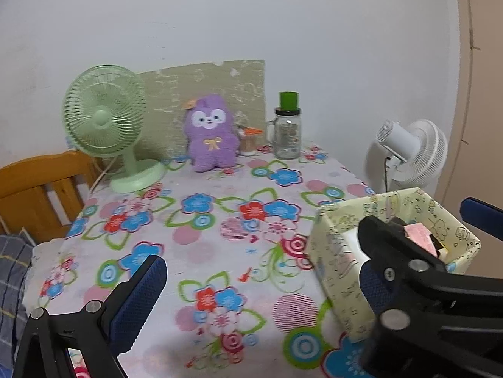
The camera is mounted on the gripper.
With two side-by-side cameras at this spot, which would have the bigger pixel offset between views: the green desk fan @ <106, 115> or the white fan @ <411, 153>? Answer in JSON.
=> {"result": "the green desk fan"}
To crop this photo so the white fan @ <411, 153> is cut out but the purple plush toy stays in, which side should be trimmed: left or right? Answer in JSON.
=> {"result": "right"}
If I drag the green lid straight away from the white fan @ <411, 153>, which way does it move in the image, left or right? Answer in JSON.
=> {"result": "left"}
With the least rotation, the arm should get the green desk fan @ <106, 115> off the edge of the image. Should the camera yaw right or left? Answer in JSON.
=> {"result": "right"}
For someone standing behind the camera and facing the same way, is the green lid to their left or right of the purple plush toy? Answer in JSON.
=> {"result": "right"}
